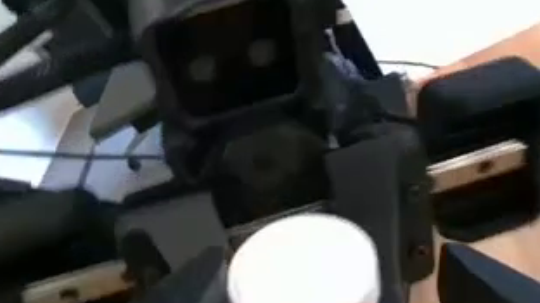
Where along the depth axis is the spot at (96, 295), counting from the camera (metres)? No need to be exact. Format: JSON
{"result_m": 0.19}
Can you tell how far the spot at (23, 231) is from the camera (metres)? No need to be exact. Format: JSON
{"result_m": 0.18}
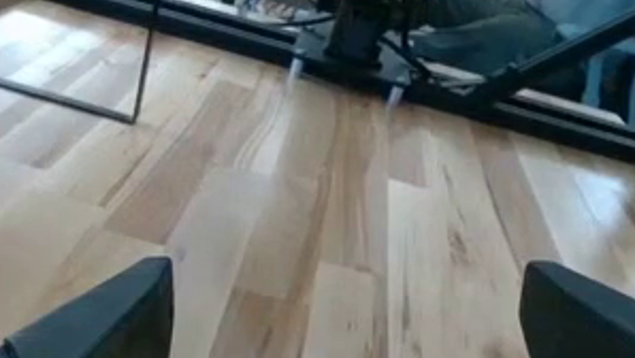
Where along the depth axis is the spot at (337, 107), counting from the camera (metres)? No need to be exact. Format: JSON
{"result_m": 0.66}
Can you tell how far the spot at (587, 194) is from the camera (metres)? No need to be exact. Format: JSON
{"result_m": 0.63}
